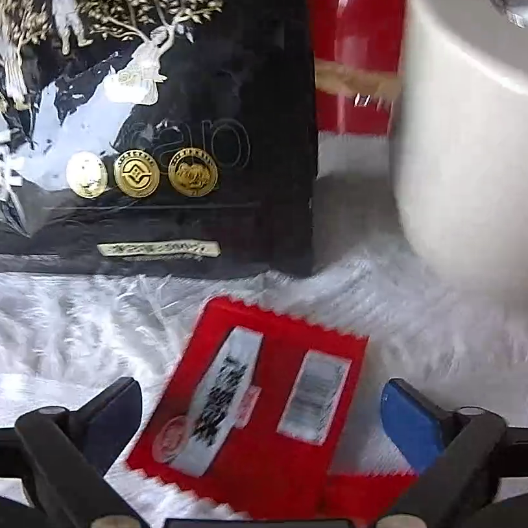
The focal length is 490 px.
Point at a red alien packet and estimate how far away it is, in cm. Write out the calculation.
Position in the image: (244, 428)
Edge pixels: (166, 386), (339, 436)
Span in the image = √((339 − 166)² + (436 − 386)²) = 180 px
True span ≈ 6.0 cm
Depth = focal length × true span / span in the image = 490 × 6.0 / 180 = 16.3 cm
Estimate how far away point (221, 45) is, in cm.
13.5
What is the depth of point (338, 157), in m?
0.23
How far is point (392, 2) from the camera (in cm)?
34.7
